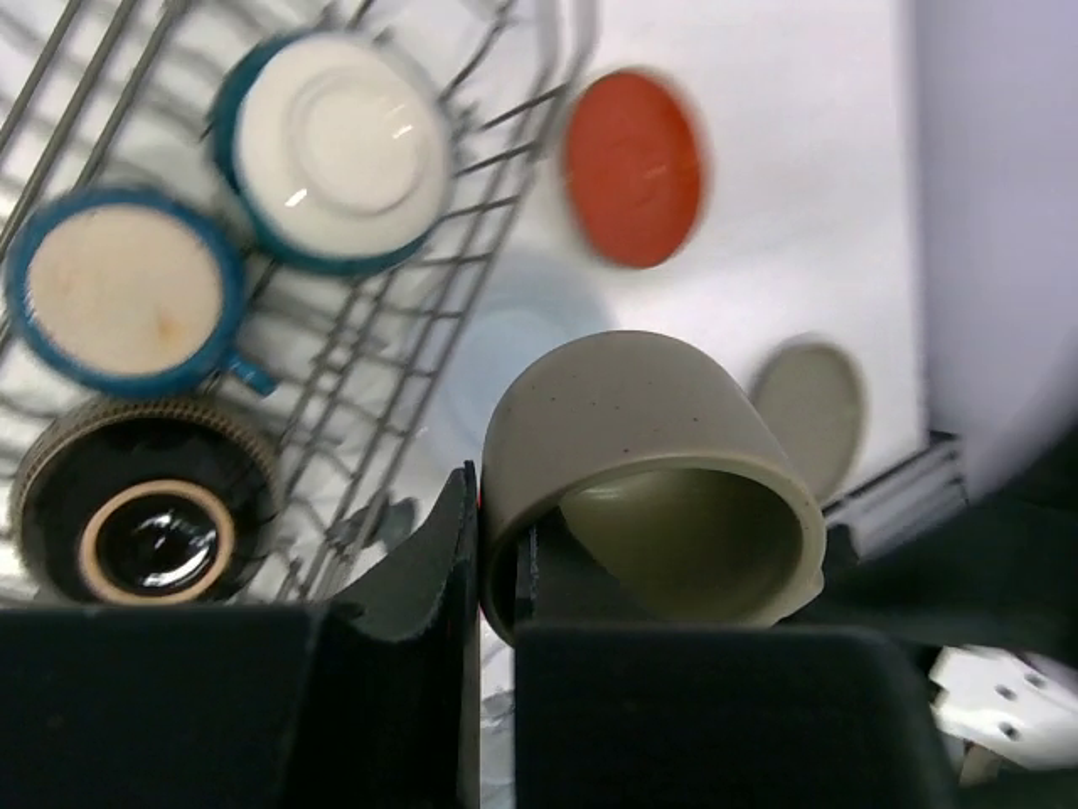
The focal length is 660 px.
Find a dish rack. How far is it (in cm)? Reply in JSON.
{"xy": [122, 63], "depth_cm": 29.0}
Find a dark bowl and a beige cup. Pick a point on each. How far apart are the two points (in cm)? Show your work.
Dark bowl: pixel (147, 501), depth ≈ 25.8 cm
Beige cup: pixel (627, 430), depth ≈ 11.6 cm
Gap across the image ≈ 17.3 cm
Depth gap = 25.8 - 11.6 = 14.2 cm
Straight-line distance = √(gap across the image² + depth gap²) = √(17.3² + 14.2²) = 22.4 cm
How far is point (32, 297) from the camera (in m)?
0.230
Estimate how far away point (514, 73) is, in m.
0.386
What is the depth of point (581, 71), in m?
0.409
